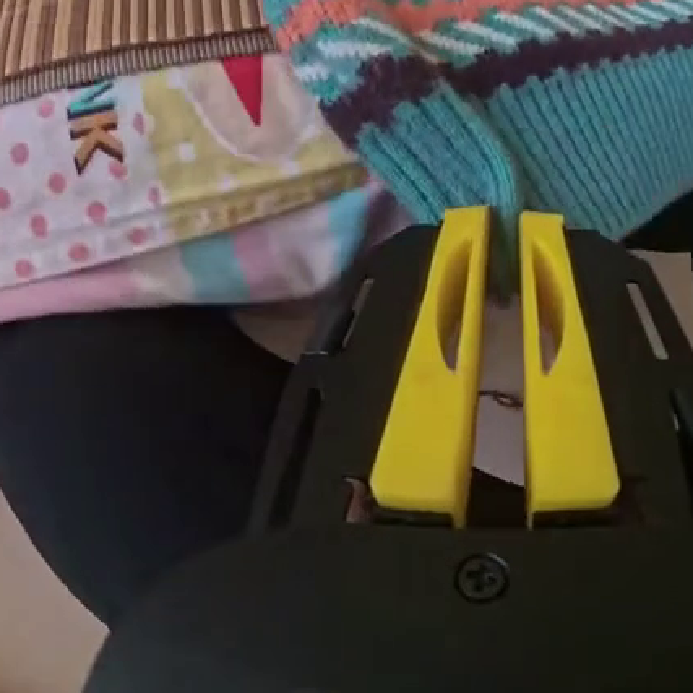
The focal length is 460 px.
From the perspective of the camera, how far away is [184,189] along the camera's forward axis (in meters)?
0.247

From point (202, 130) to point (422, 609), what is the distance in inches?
9.87

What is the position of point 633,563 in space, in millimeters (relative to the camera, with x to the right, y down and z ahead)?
(33, 30, 48)

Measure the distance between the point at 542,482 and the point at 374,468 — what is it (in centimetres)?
2.7

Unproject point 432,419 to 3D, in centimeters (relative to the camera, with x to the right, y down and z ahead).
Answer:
(1.4, 1.3, 7.8)

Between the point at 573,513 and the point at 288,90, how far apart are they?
25.1 cm

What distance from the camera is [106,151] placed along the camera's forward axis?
227 millimetres

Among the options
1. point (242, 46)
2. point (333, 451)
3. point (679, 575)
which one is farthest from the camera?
point (242, 46)

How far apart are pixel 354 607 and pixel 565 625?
1.00 inches

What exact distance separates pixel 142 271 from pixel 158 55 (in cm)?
12.2

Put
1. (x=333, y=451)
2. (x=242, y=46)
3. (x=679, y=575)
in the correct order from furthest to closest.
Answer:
(x=242, y=46), (x=333, y=451), (x=679, y=575)

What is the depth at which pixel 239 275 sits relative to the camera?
290mm

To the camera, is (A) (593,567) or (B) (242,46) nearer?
(A) (593,567)

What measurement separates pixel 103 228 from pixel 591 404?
26.0 centimetres

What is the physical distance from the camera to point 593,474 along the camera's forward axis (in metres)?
0.064

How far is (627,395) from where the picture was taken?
0.070m

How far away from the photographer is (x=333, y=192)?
0.891 ft

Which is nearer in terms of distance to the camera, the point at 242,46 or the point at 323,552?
the point at 323,552

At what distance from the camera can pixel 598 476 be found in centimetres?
6.4

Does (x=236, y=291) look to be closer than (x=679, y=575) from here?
No

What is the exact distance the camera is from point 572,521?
0.063m

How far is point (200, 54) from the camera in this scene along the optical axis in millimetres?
224

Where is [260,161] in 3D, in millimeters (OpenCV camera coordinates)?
(-53, -101, 252)
